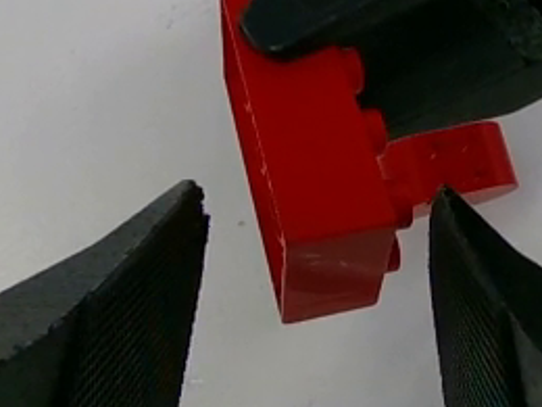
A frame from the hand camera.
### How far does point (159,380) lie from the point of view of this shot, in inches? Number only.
4.8

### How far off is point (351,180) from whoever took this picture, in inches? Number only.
5.5

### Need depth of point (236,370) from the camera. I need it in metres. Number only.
0.380

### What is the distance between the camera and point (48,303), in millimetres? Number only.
94

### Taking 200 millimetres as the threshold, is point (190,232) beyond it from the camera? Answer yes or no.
no

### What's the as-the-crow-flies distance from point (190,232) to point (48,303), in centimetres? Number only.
4.7

